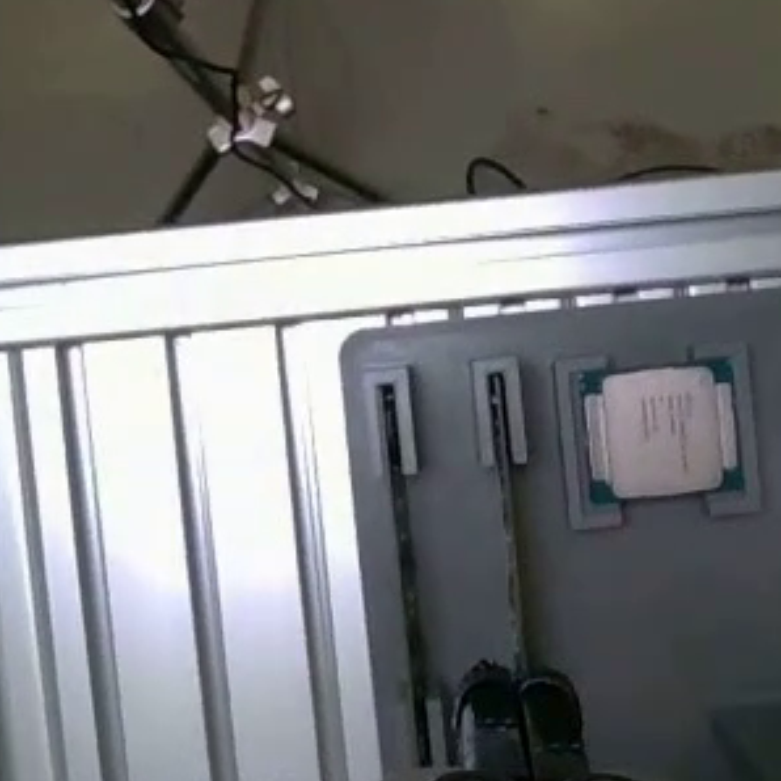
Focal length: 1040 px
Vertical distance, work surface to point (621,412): 2.2 cm.
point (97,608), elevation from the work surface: 0.0 cm.
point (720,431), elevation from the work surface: 2.1 cm.
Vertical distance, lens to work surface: 36.5 cm.
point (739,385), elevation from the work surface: 2.0 cm.
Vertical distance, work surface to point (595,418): 2.1 cm.
